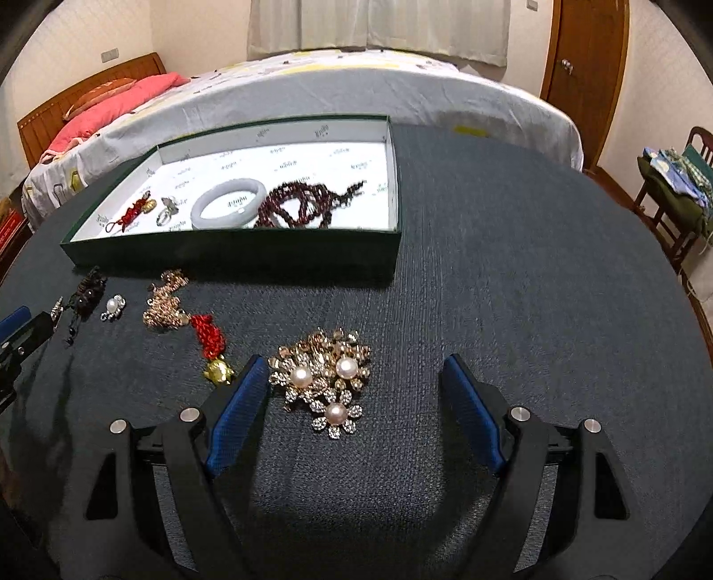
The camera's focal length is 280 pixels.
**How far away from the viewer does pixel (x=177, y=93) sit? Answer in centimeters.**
67.9

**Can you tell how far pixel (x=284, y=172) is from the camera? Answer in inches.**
9.7

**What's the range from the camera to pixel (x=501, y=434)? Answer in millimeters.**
63

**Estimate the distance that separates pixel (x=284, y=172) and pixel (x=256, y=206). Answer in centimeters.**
7.0

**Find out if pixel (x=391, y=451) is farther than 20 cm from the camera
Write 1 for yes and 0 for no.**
0

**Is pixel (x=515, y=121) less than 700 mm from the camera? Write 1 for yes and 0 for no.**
1

